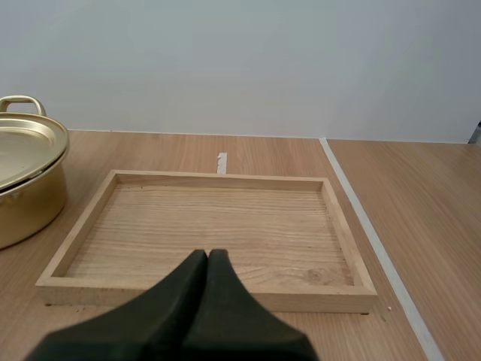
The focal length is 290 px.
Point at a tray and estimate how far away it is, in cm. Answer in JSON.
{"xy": [211, 217], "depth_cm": 30.7}
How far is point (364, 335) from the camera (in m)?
0.220
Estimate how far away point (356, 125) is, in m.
0.477
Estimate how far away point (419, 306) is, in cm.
24.3
